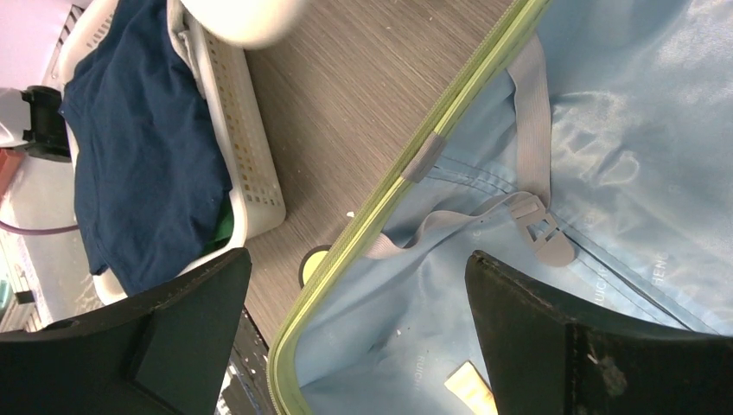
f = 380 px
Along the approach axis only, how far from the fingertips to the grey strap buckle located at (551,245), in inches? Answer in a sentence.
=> Measured along the approach axis, the fingertips are short of the grey strap buckle located at (551,245) by 3.0 inches.
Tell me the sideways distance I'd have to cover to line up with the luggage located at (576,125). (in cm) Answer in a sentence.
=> Taken left-right from the claw, the luggage located at (576,125) is located 15.1 centimeters right.
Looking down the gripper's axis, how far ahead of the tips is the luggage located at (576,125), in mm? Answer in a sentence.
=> Ignoring sideways offset, the luggage located at (576,125) is ahead of the fingertips along the gripper's axis by 127 millimeters.
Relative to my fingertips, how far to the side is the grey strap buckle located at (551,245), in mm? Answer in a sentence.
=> The lateral move that lines the hand up with the grey strap buckle located at (551,245) is 144 millimeters right.
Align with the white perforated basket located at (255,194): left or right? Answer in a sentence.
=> In this image, the white perforated basket located at (255,194) sits on the gripper's left.
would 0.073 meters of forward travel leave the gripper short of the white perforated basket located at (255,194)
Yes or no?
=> yes
